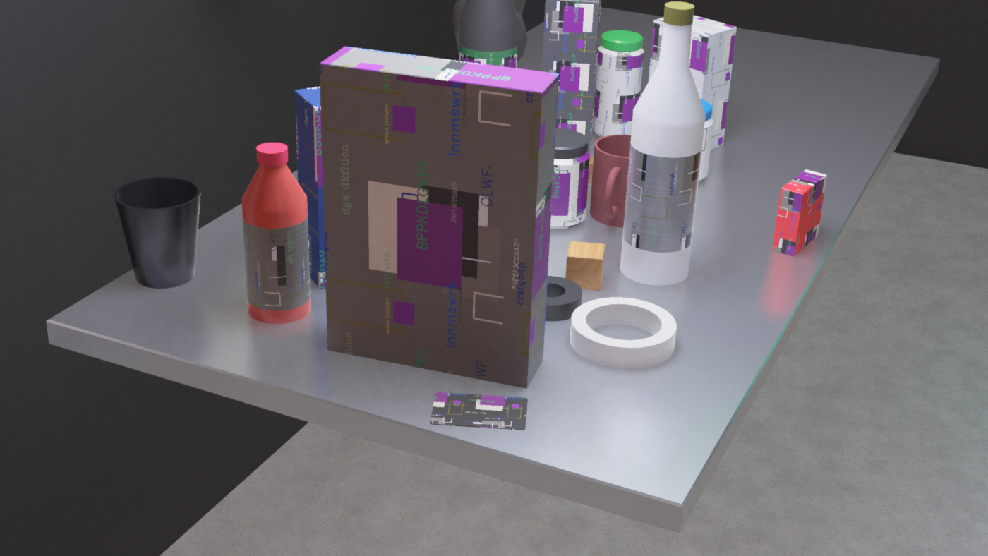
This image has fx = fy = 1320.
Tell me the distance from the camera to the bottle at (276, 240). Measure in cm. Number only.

130

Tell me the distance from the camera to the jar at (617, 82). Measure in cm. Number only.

180

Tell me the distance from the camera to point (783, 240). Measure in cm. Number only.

152

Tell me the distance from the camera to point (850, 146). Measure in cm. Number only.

185

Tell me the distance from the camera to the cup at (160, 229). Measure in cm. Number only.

136

